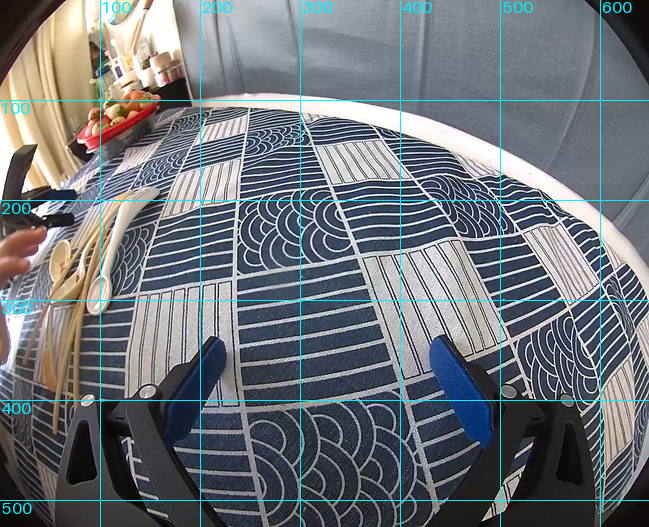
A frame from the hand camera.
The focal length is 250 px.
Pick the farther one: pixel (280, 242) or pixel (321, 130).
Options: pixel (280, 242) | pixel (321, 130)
pixel (321, 130)

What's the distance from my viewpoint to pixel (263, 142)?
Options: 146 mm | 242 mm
242 mm

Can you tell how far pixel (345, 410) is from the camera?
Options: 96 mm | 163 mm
96 mm

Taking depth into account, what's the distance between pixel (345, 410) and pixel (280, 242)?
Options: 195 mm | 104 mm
104 mm

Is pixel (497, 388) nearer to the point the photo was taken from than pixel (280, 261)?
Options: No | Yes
Yes

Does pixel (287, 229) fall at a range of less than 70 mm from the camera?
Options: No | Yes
No

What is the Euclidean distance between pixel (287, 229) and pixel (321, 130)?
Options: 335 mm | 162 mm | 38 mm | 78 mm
162 mm

